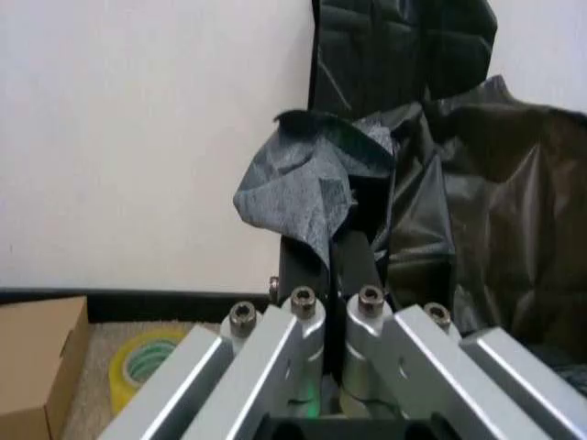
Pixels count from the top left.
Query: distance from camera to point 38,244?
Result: About 549 mm.
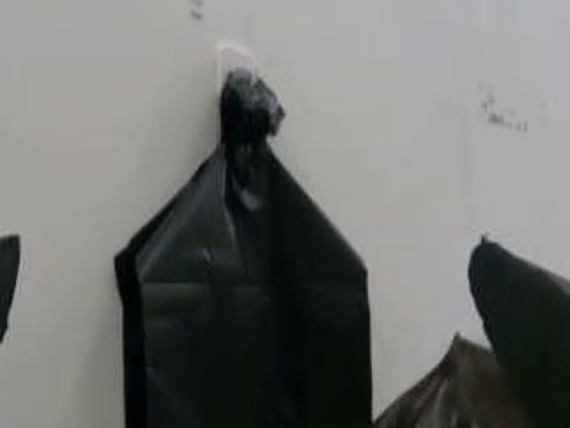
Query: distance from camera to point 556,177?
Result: About 1140 mm.
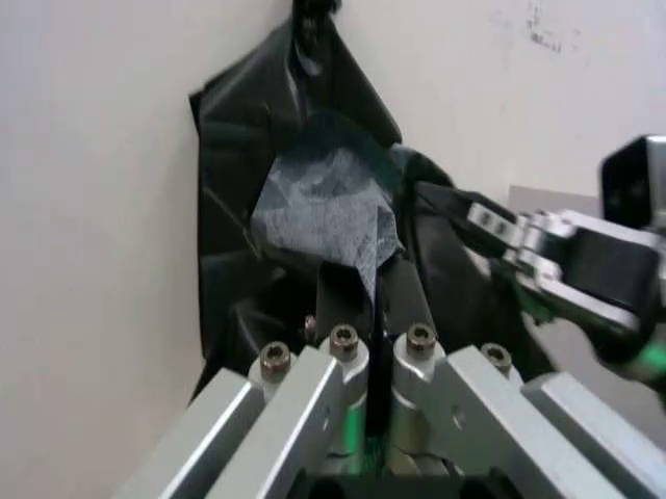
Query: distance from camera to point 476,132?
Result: About 683 mm.
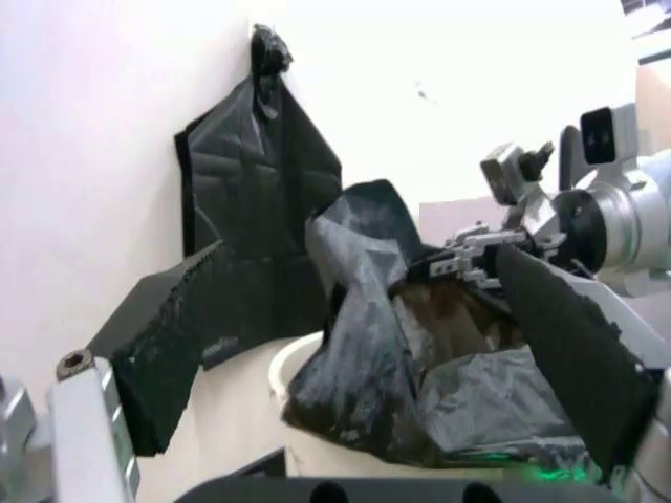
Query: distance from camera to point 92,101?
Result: About 445 mm.
